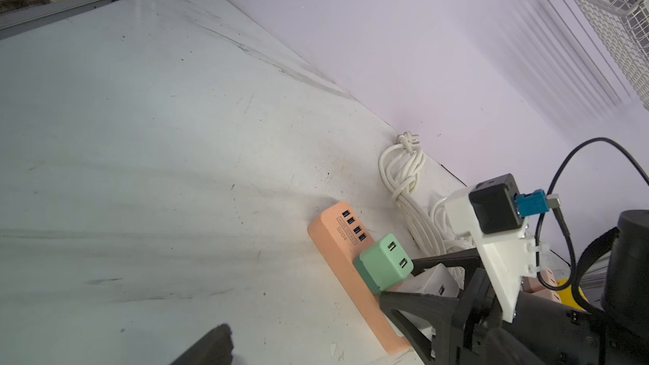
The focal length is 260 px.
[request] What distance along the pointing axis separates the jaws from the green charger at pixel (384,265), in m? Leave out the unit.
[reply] 0.127
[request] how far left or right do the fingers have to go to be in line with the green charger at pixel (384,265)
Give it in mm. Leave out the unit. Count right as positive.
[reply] 21
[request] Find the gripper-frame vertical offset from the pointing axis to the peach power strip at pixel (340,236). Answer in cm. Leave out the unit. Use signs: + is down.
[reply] 7.4
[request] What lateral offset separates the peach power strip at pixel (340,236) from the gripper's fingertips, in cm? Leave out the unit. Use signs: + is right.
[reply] -2.3
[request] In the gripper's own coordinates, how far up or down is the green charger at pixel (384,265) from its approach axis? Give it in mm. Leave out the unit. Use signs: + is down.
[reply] 75
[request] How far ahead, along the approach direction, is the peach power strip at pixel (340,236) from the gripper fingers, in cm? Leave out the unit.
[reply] 16.9
